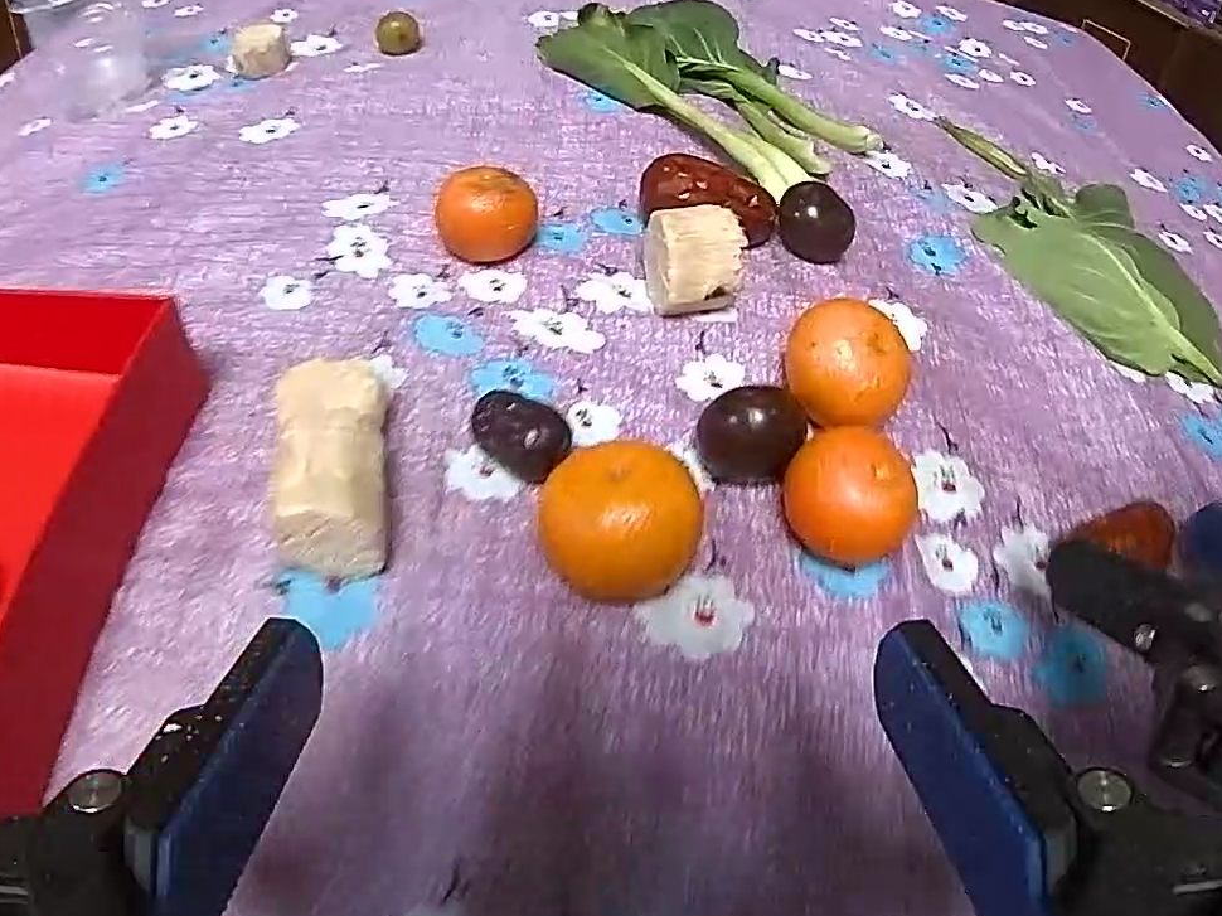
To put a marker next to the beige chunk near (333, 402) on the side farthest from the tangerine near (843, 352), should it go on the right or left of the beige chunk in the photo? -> Left.
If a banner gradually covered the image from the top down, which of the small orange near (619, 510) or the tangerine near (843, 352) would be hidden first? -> The tangerine.
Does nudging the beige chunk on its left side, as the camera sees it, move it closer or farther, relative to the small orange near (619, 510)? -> Closer.
